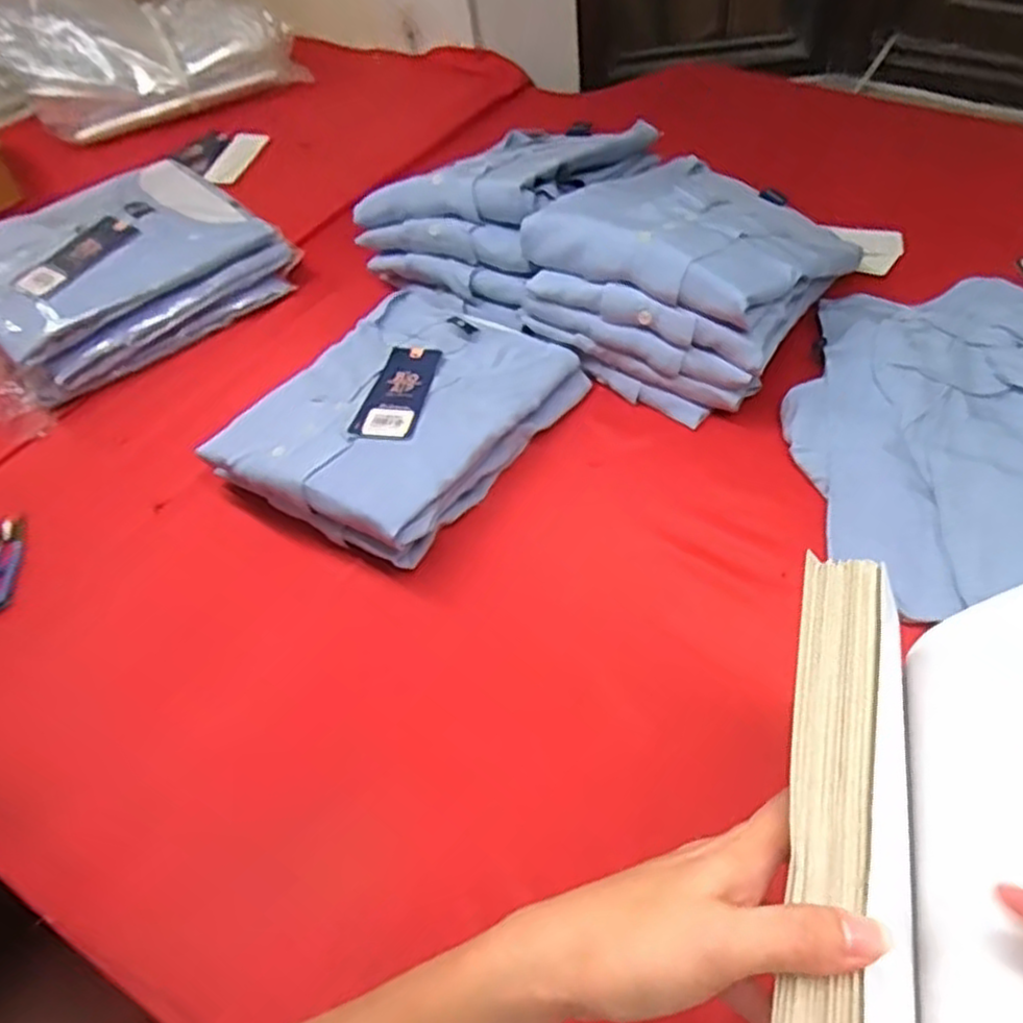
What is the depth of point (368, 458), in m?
0.61
